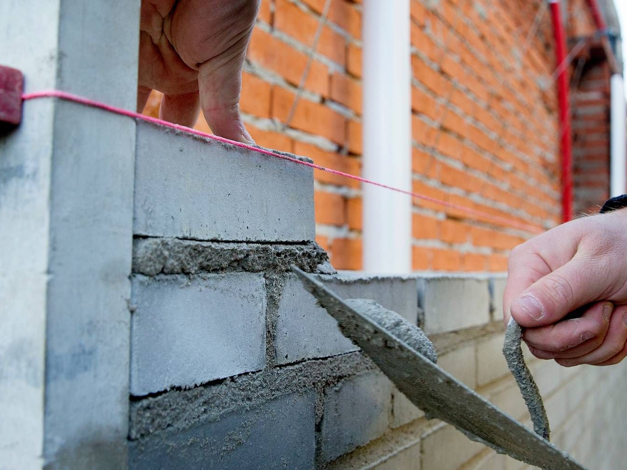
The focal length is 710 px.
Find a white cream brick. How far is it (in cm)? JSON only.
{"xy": [452, 302], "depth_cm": 85.4}
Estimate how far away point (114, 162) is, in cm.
41.4
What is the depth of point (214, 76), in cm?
52.2
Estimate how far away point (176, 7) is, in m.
0.494
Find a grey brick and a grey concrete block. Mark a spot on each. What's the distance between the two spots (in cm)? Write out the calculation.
Grey brick: at (226, 456), depth ≈ 49.4 cm
Grey concrete block: at (219, 190), depth ≈ 48.4 cm
Offset across the image ≈ 18.4 cm
Depth offset = 49.4 − 48.4 = 1.0 cm
Straight-line distance = √(offset across the image² + depth offset²) = √(18.4² + 1.0²) = 18.4 cm
